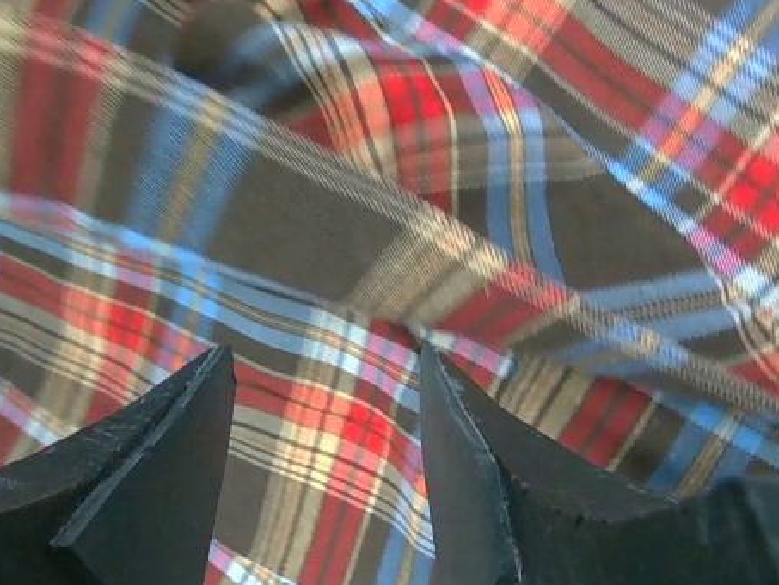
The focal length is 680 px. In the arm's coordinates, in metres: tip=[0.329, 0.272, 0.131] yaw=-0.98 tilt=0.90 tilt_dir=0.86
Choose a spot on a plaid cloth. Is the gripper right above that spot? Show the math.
Plaid cloth: at (320, 123)
Spot straight below the gripper: (422, 328)
Error right in the image ≈ -0.027 m
Error up in the image ≈ 0.069 m
Image right, in the arm's axes = (cos(yaw), sin(yaw)) = (cos(-0.98), sin(-0.98)) = (0.557, -0.830)
Image up, in the arm's axes = (-sin(yaw), cos(yaw)) = (0.830, 0.557)
Move = error right * image right + error up * image up = -0.027 * (0.557, -0.830) + 0.069 * (0.830, 0.557) = (0.042, 0.061) m
New position = tip + move = (0.329, 0.272) + (0.042, 0.061) = (0.371, 0.333) m
Length of the move = sqrt(0.042^2 + 0.061^2) = 0.074 m
Lined up (within 0.02 m)? 0.074 >= 0.02, so no
